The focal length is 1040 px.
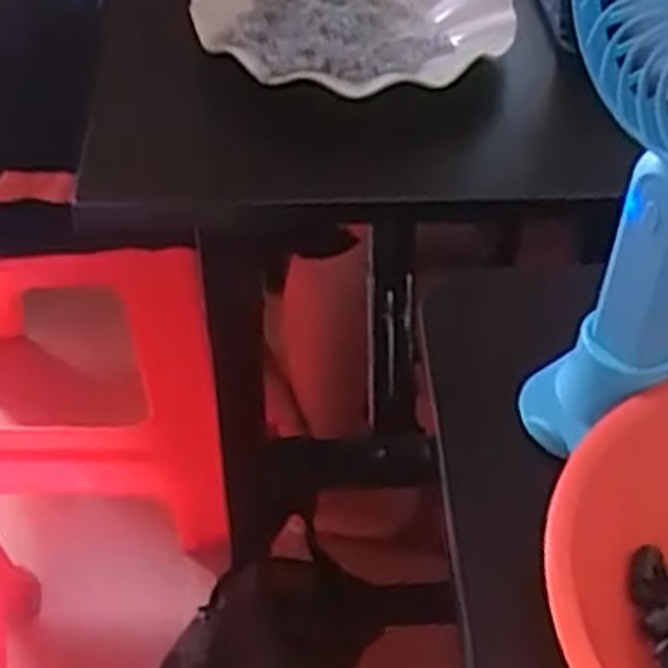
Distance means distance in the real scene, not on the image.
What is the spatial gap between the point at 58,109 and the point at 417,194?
0.401 m

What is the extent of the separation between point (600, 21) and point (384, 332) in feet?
1.258

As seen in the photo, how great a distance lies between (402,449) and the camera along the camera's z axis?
0.703m

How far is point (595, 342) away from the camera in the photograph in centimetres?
39.5

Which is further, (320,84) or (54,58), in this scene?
(54,58)

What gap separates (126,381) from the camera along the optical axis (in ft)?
5.073

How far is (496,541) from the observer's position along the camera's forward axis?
2.503 feet

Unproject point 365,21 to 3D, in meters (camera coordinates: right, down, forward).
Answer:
(0.019, -0.186, 0.622)

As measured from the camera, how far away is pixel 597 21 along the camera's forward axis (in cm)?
32.7

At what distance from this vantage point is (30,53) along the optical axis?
76.1cm

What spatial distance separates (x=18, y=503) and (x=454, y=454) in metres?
0.651

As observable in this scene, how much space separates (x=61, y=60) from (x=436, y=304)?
34.4 centimetres

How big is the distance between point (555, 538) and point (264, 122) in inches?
12.13

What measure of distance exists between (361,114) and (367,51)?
0.046 meters

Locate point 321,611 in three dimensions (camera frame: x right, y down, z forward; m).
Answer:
(-0.010, 0.231, 0.859)

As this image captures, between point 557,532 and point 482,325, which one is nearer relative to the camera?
point 557,532

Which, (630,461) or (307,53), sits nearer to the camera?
(630,461)

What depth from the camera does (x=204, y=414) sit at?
112.7cm

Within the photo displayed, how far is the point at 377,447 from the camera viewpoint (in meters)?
0.701

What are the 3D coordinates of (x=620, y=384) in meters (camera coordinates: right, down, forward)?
(0.107, 0.019, 0.385)

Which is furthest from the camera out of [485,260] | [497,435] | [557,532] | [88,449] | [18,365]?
[18,365]

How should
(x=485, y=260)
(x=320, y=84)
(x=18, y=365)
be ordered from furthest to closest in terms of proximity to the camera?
(x=18, y=365), (x=485, y=260), (x=320, y=84)

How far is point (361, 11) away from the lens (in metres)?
0.625
